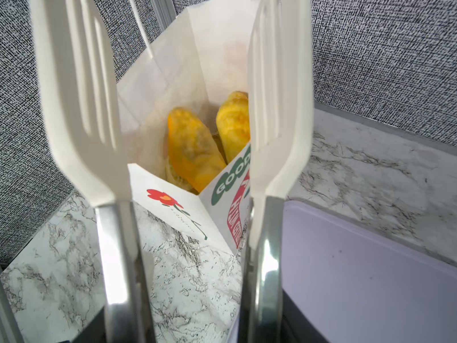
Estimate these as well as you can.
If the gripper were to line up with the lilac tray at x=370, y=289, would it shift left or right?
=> The answer is right.
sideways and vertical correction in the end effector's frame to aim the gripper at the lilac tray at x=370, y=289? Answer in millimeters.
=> It's 244mm right and 185mm down.
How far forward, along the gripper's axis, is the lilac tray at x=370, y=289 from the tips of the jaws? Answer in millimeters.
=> The lilac tray at x=370, y=289: 105mm.
